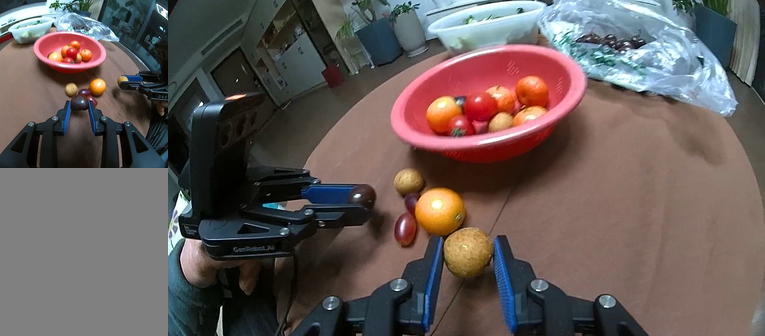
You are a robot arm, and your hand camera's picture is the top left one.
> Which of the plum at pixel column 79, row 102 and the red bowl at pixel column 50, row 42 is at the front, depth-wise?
plum
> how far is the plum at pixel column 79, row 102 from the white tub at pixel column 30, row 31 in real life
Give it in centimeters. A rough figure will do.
30
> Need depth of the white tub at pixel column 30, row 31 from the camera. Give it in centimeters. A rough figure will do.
19
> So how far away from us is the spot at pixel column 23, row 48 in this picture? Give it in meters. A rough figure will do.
0.22
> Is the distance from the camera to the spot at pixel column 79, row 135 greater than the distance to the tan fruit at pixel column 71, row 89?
nope
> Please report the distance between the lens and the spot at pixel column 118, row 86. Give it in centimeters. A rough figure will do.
22
